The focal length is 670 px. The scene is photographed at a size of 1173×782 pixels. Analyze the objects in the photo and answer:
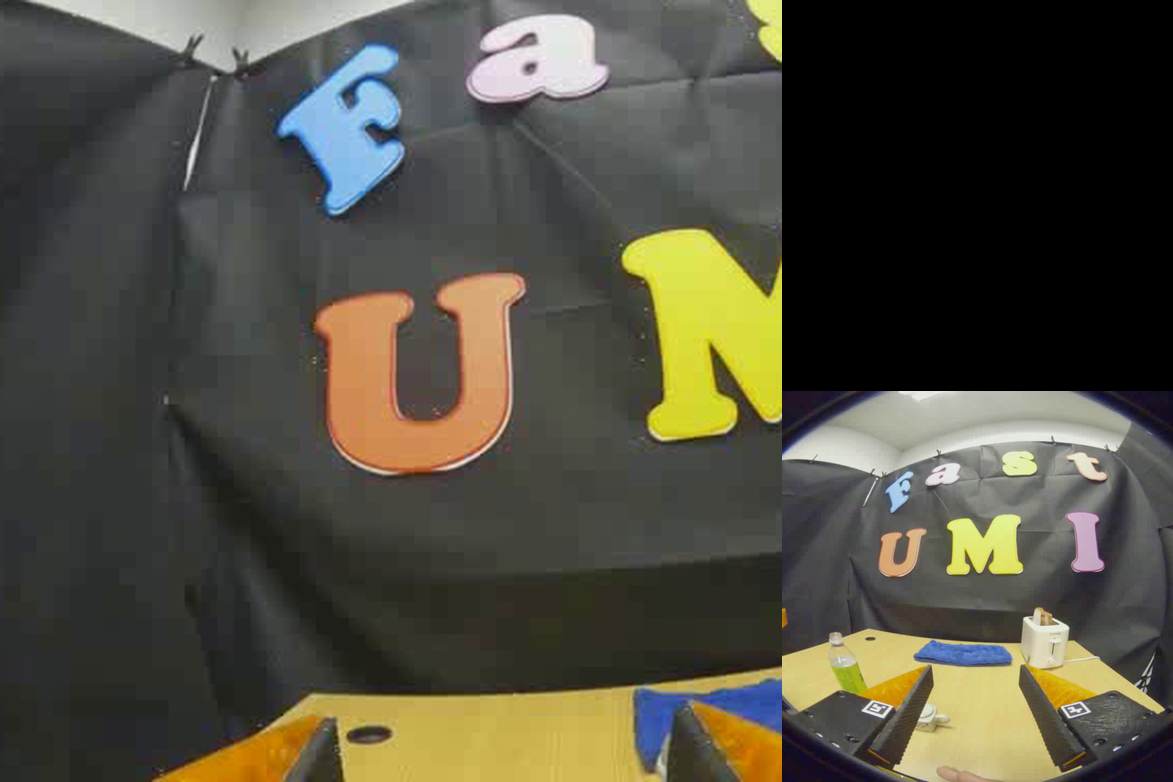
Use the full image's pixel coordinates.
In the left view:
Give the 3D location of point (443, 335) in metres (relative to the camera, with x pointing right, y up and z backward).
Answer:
(0.067, 0.080, -0.823)

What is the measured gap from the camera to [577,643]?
687 millimetres

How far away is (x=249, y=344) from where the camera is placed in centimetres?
89.8

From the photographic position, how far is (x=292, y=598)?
83.9cm

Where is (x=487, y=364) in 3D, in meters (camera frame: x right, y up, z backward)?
(0.118, 0.038, -0.791)

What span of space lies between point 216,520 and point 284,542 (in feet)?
0.364

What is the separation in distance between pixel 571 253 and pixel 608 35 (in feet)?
1.407

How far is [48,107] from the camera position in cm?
82.7

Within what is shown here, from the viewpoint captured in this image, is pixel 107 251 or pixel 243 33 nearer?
pixel 107 251

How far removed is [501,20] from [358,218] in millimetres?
459

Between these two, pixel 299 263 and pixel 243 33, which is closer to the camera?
pixel 299 263

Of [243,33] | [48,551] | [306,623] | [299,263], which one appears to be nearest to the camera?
[48,551]

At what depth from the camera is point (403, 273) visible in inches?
34.14

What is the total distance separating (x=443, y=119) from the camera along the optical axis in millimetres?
894

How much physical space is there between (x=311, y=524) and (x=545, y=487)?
305 mm

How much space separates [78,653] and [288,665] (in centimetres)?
29.7

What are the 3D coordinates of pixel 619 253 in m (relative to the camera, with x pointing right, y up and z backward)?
(0.272, 0.196, -0.744)

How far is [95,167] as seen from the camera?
88.1 centimetres

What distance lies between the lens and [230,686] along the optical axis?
81.2 centimetres

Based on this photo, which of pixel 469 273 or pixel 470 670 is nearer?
pixel 470 670

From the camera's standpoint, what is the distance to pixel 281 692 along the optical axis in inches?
32.33

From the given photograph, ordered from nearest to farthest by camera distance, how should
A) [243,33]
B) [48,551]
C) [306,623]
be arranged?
1. [48,551]
2. [306,623]
3. [243,33]

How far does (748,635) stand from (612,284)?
0.507m
